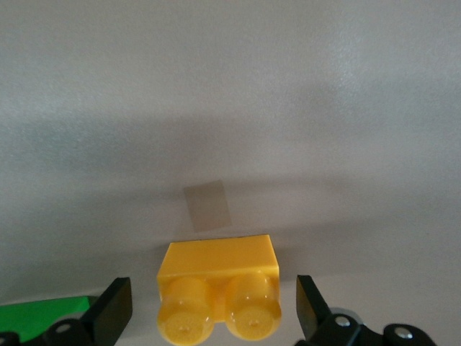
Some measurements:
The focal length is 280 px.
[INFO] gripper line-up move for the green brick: 11cm to the left / 3cm down
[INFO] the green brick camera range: 17cm
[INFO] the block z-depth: 15cm
